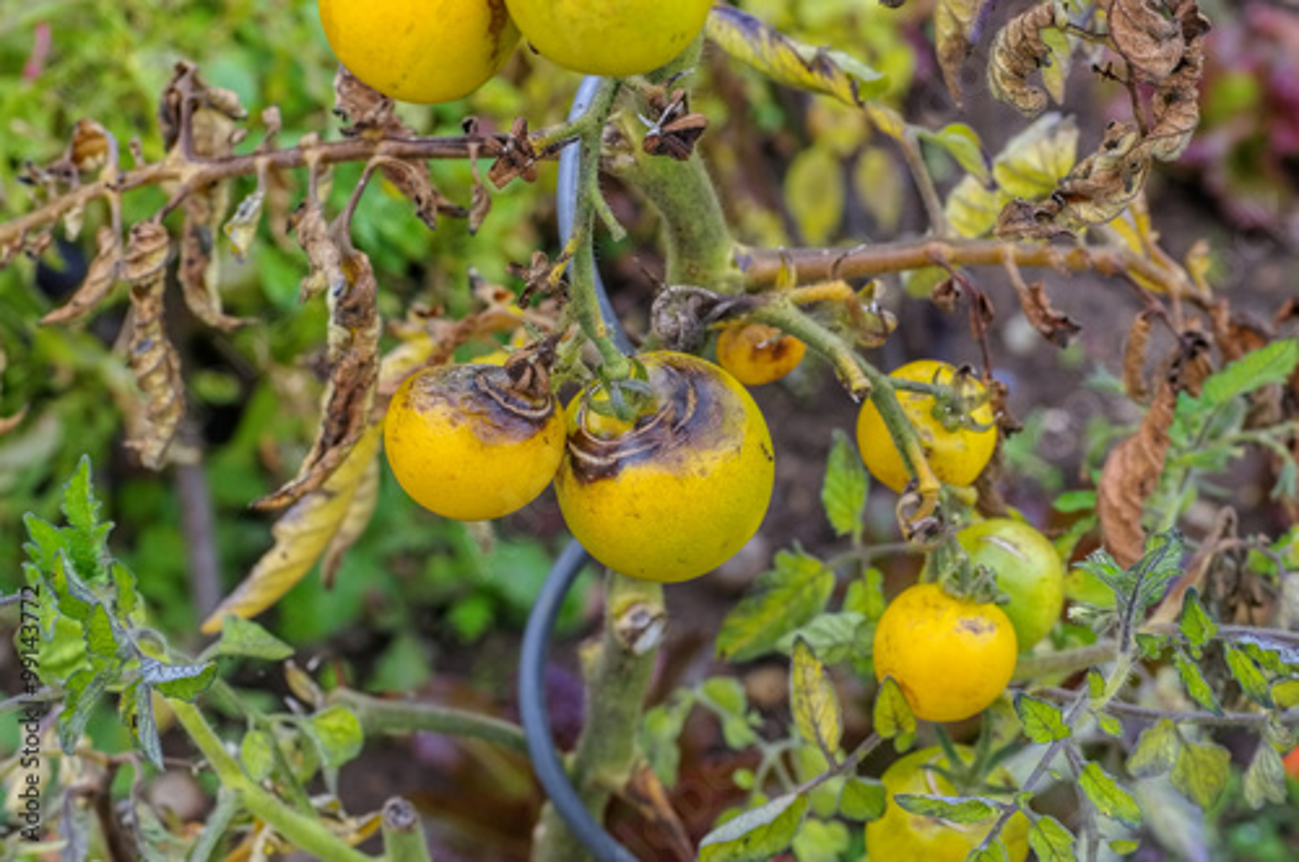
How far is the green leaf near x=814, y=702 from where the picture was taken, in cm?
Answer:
41.0cm
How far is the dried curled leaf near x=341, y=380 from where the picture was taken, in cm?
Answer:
38.5cm
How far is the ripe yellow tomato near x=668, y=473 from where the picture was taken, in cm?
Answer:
34.0cm
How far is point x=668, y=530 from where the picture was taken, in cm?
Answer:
34.2cm
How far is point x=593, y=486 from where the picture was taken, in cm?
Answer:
34.5cm
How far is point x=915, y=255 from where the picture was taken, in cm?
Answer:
41.9cm
